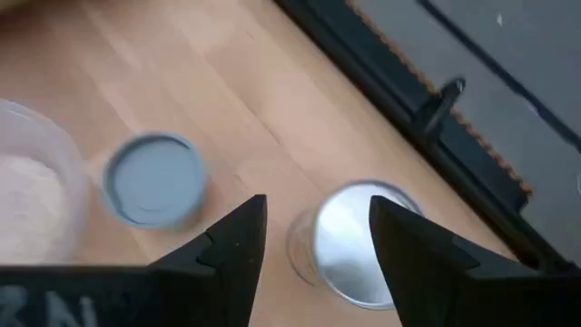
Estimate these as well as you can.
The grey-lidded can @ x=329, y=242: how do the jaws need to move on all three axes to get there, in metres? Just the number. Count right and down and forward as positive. [0.010, 0.037, 0.033]
